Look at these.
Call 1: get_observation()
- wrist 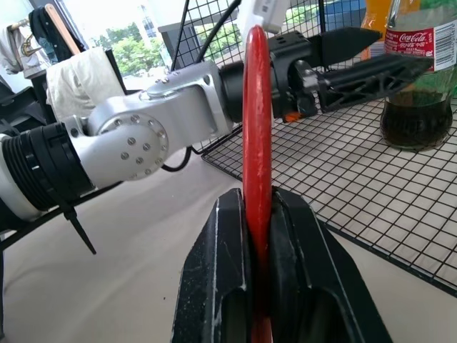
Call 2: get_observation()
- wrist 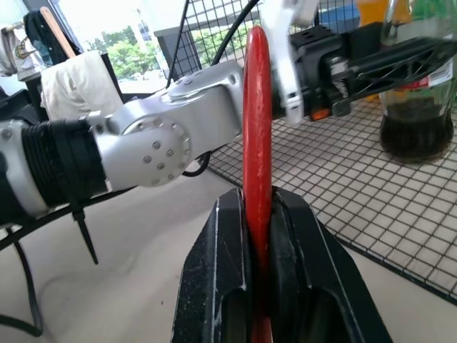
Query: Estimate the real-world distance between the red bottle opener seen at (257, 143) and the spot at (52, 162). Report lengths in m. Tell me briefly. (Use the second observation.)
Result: 0.159 metres
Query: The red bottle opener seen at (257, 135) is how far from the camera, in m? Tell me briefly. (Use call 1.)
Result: 0.068 metres from the camera.
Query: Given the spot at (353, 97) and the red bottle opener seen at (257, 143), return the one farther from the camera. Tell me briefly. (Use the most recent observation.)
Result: I'd go with the spot at (353, 97).
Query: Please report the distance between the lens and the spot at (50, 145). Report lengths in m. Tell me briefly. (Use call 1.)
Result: Roughly 0.191 metres.
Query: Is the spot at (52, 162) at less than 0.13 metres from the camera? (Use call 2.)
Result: no
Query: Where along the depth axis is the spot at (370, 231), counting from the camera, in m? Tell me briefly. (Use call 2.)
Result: It's roughly 0.207 metres from the lens.
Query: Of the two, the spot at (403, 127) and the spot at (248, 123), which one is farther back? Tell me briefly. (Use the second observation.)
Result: The spot at (403, 127) is the more distant one.
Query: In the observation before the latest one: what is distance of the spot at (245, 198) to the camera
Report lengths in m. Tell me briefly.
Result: Approximately 0.070 metres.
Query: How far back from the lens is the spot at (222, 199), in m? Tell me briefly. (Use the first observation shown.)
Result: 0.082 metres or so.
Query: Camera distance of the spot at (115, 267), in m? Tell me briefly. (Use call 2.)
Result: About 0.251 metres.
